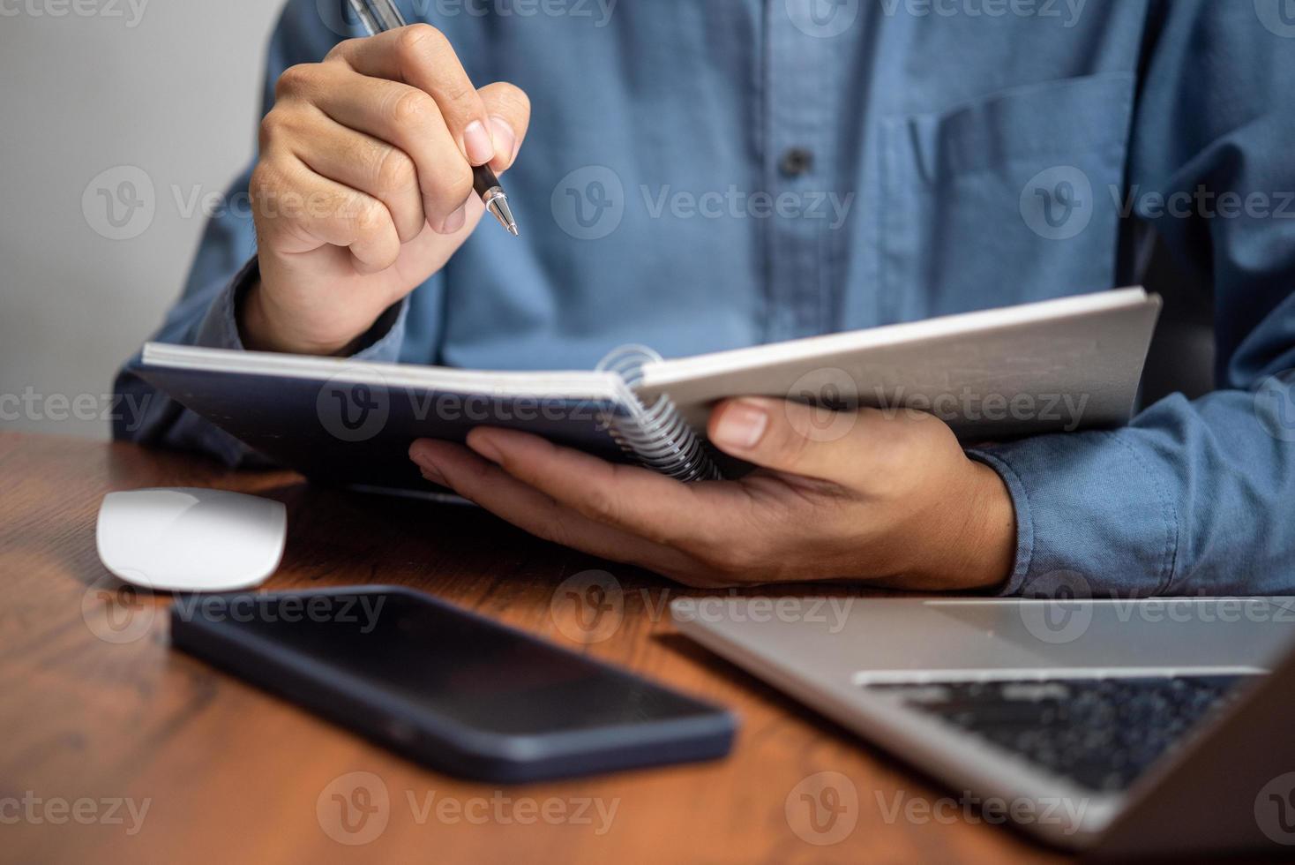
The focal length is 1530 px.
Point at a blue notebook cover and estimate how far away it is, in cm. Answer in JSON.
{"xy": [406, 410], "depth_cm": 48.8}
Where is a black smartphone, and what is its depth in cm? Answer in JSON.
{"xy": [447, 684], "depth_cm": 38.4}
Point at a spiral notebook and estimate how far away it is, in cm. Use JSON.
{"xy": [677, 398], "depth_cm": 44.5}
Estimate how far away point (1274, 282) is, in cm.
69.1
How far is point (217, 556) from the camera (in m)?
0.49
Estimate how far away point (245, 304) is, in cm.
68.7
